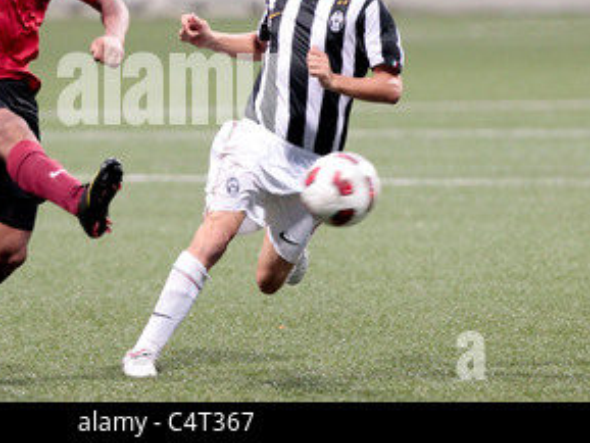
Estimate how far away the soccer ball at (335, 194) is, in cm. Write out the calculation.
Edge pixels: (301, 189), (380, 189)
Actual size ≈ 30.4 cm
Size in pixels = 380 − 301 = 79 px
Focal length ≈ 3180 px
Depth = focal length × actual size / size in pixels = 3180 × 30.4 / 79 = 1223.7 cm
